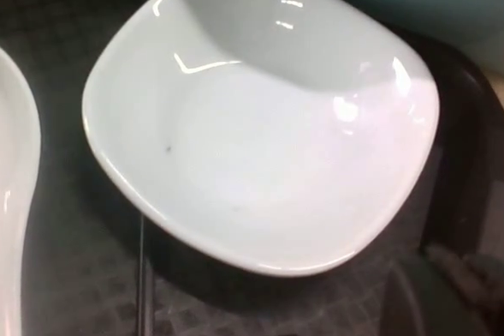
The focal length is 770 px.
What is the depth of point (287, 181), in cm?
32.0
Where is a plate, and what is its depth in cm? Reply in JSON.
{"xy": [263, 99], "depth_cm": 34.0}
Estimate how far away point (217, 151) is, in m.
0.33
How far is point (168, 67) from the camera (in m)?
0.33
